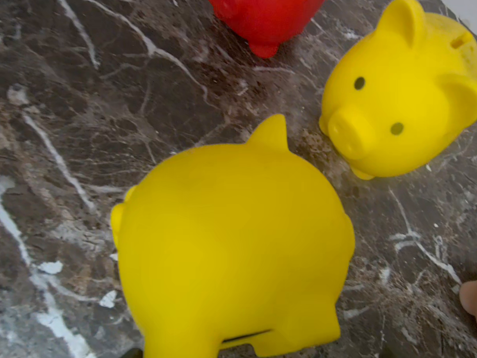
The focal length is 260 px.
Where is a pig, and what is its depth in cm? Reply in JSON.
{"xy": [405, 93], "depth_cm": 15.9}
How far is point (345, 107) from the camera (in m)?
0.179
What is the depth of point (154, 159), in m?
0.198
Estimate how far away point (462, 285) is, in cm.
23.3
